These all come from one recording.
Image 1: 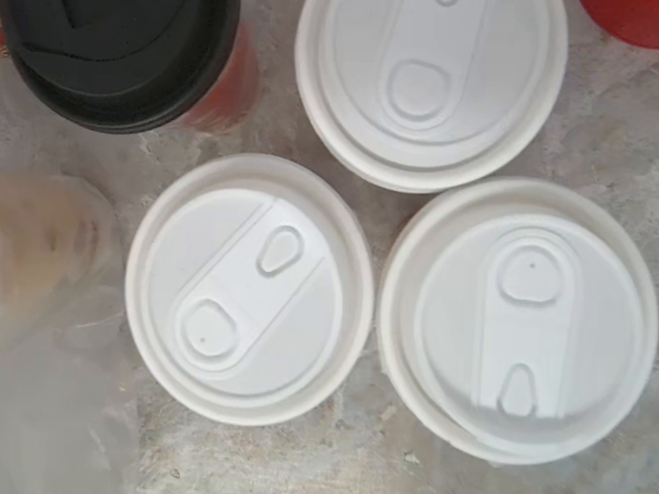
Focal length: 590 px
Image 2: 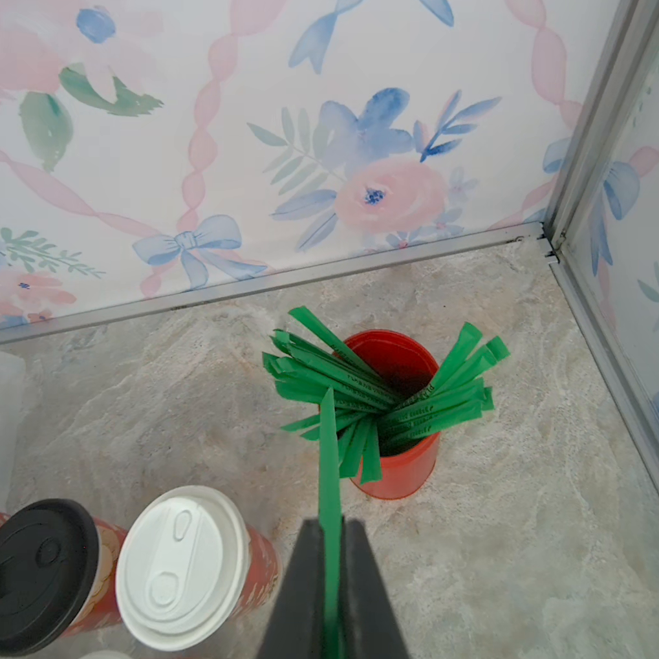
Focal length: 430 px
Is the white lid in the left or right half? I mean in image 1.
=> right
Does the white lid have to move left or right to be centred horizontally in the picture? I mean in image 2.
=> right
